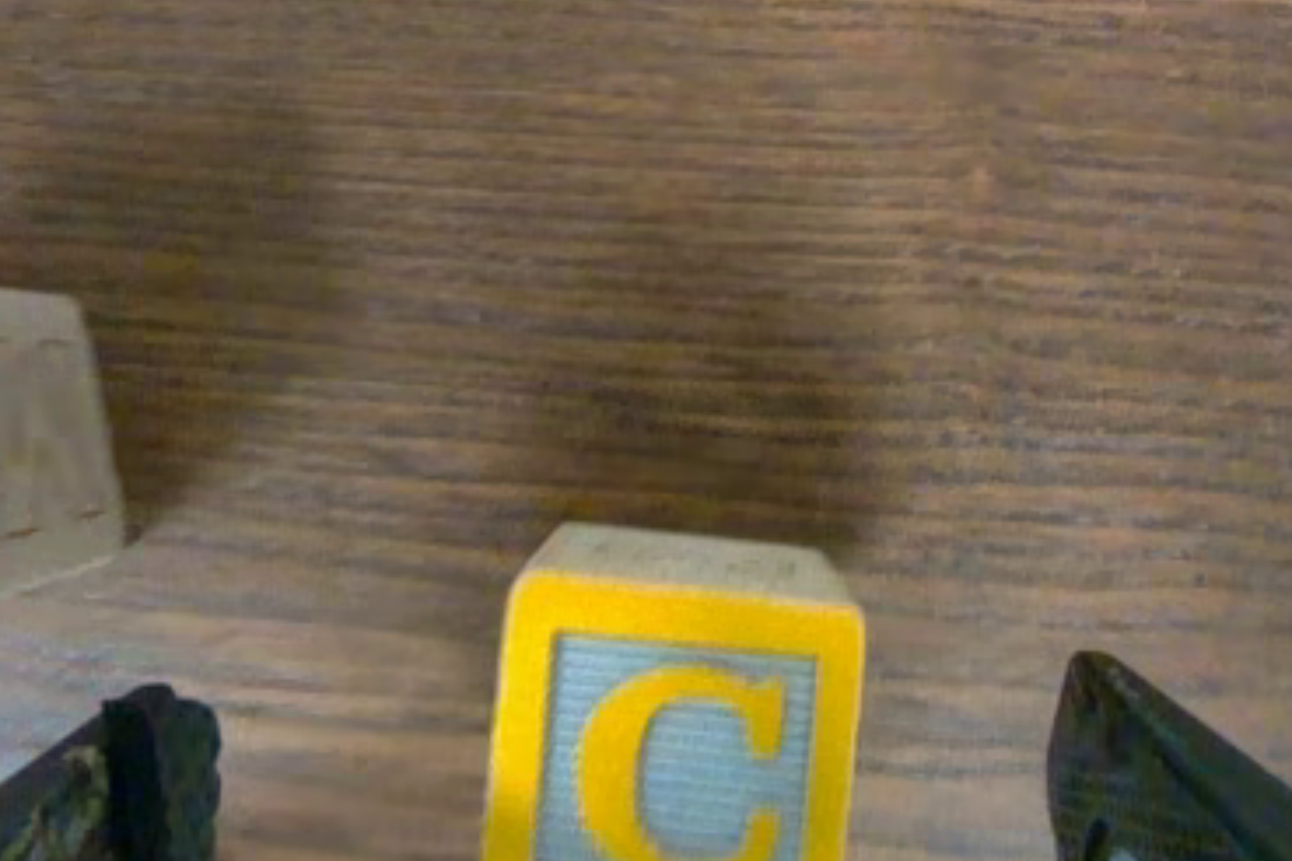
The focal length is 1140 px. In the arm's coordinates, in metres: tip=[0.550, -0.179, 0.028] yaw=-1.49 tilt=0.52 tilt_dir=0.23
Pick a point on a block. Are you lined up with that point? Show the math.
Block: pixel (681, 656)
Where the gripper would land: (579, 744)
Gap right in the image ≈ 0.009 m
Gap up in the image ≈ 0.008 m
Image right, in the arm's axes = (cos(yaw), sin(yaw)) = (cos(-1.49), sin(-1.49)) = (0.081, -0.997)
Image up, in the arm's axes = (-sin(yaw), cos(yaw)) = (0.997, 0.081)
Move = gap right × image right + gap up × image up = 0.009 × (0.081, -0.997) + 0.008 × (0.997, 0.081) = (0.009, -0.008) m
Target = tip + move = (0.550, -0.179) + (0.009, -0.008) = (0.559, -0.187) m
Distance to move = √(0.009² + (-0.008)²) = 0.012 m
Lined up (within 0.02 m)? 0.012 < 0.02, so yes
